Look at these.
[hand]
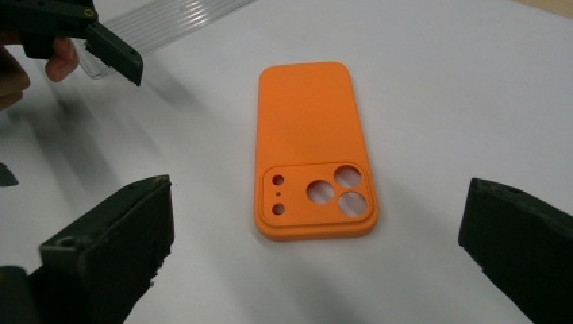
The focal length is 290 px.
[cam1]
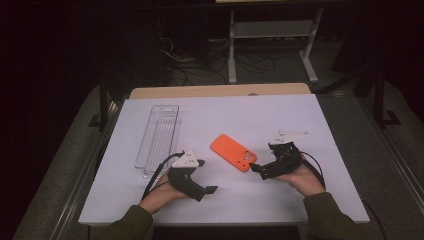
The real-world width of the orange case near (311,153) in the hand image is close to 2.9 in.
